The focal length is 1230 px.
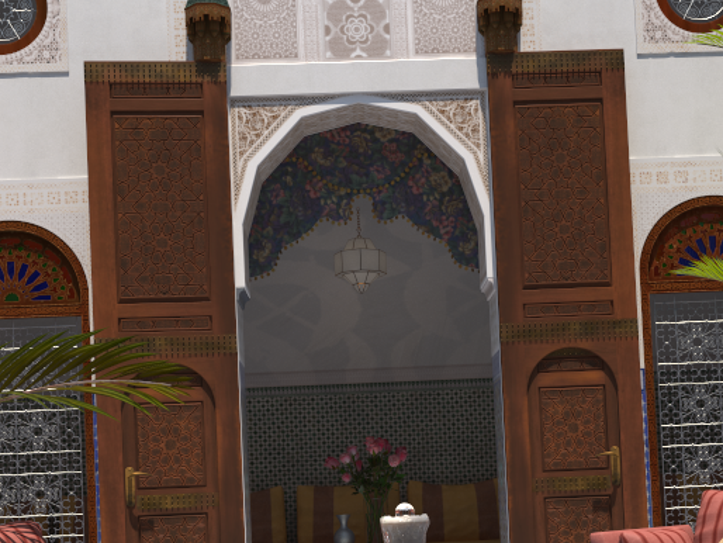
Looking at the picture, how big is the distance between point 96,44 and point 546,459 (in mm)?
2546

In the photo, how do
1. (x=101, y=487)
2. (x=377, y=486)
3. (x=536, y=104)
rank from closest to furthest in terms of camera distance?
(x=101, y=487), (x=536, y=104), (x=377, y=486)

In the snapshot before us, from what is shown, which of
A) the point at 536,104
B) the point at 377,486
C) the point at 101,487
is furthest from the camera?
the point at 377,486

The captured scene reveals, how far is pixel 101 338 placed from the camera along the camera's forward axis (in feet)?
16.5

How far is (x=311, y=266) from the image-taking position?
7.55 m

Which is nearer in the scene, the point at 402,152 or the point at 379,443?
the point at 402,152

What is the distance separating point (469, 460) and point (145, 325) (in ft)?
9.48

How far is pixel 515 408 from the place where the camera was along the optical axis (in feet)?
16.5

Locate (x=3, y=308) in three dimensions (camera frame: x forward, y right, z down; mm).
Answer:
(5158, -1474, 160)

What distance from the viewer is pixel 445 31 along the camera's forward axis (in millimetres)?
5390

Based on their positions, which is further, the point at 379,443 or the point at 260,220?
the point at 379,443

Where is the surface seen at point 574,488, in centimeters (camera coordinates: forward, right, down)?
(497, 88, 89)

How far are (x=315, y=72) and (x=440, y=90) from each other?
1.73ft

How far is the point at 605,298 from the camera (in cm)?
511

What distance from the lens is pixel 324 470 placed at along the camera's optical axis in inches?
288

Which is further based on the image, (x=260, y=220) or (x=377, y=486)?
(x=377, y=486)

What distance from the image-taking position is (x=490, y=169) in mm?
5276

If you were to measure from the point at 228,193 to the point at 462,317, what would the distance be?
265cm

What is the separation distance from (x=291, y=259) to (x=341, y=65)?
2.37m

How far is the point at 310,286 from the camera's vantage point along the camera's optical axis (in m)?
7.52

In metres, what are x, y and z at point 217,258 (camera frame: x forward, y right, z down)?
(5.13, -0.59, -0.05)

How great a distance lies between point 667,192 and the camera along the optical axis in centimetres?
527

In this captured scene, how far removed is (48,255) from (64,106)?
2.04 ft
